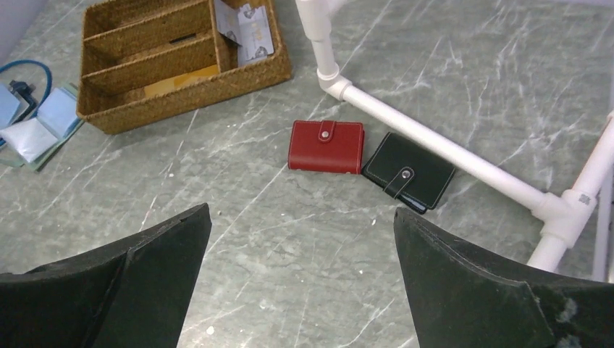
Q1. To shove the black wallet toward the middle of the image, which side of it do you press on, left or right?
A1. right

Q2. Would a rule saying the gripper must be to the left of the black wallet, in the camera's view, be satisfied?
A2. yes

